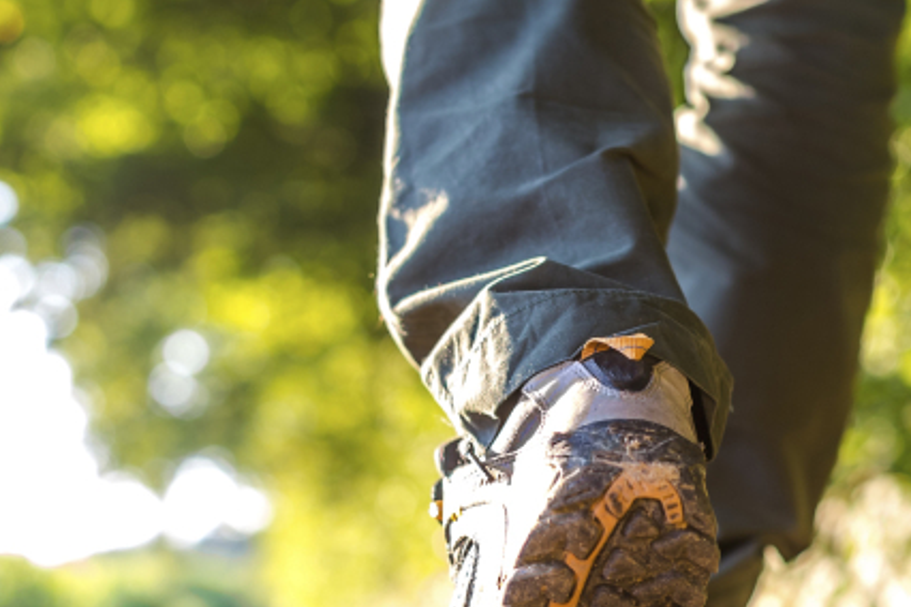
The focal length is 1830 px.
The point at (646,590) sits 0.789 metres from the camera.
The distance from the camera to the hiking boot at (567,582) is 0.773 metres.
The segment joining the point at (409,146) and the hiking boot at (567,582) has a length of 0.240 metres.
The trouser cuff at (559,338) is at a depth of 0.779 metres.
The camera's distance to the point at (456,503) comes out to 0.832 metres.
The distance between the lens and the point at (409,146) is 0.869 metres.
The distance between the lens and the point at (580,531) is 0.761 metres.
